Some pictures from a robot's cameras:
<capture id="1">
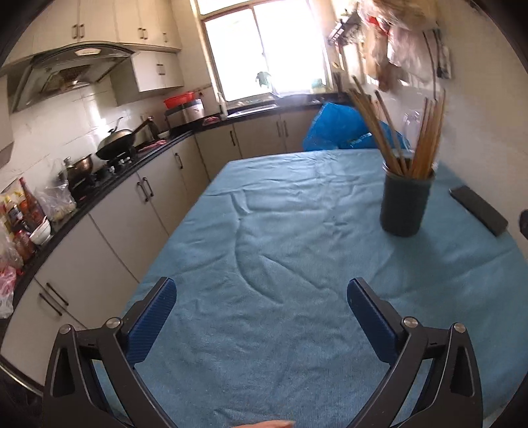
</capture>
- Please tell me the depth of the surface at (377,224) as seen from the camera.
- Somewhere near 29.4 cm.
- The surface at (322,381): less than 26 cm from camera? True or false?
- true
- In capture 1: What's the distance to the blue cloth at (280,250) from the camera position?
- 29.5 cm.
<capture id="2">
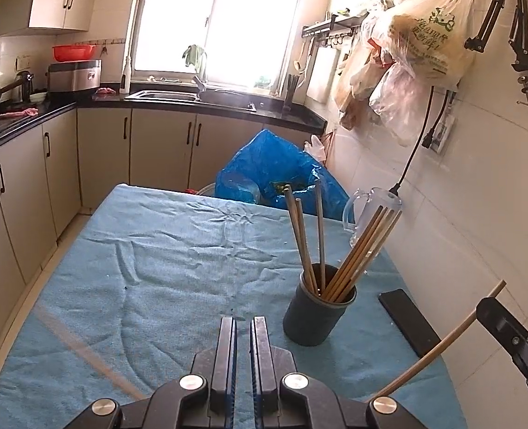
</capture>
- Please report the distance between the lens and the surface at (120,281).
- Roughly 40.2 cm from the viewpoint.
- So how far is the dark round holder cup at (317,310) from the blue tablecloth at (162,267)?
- roughly 26.9 cm
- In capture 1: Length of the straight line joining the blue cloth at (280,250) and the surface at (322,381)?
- They're about 19.1 cm apart.
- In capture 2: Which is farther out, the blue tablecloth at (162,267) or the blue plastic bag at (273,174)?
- The blue plastic bag is further.
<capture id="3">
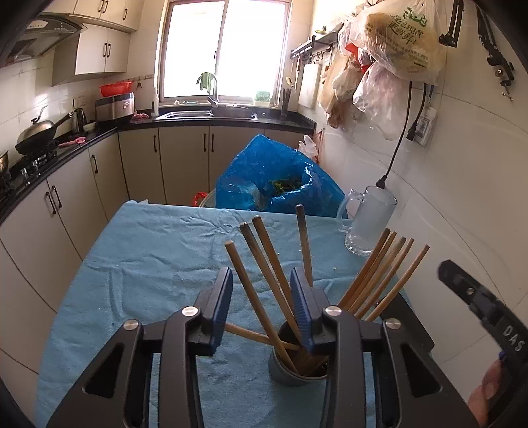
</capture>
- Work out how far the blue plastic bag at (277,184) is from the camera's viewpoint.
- It's roughly 79.8 cm from the lens.
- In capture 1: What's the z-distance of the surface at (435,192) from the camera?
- About 31.8 cm.
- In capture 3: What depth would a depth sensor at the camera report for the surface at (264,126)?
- Close to 125.6 cm.
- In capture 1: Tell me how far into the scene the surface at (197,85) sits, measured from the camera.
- It's 172.7 cm away.
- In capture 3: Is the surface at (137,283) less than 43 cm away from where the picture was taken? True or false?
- true
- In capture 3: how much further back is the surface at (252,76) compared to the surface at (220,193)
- The gap is 87.4 cm.
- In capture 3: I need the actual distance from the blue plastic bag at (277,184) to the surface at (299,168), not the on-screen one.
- Close to 11.4 cm.
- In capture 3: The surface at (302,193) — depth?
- Its depth is about 57.9 cm.
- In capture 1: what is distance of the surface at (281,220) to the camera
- Depth: 35.3 cm.
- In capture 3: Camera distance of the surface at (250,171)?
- It's about 71.1 cm away.
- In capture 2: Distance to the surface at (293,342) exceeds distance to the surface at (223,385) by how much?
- My estimate is 31.9 cm.
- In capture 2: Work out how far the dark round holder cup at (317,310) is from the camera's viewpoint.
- Roughly 35.2 cm.
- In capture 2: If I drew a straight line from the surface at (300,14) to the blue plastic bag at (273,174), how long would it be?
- Straight line: 151.6 cm.
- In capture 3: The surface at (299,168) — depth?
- The depth is 73.9 cm.
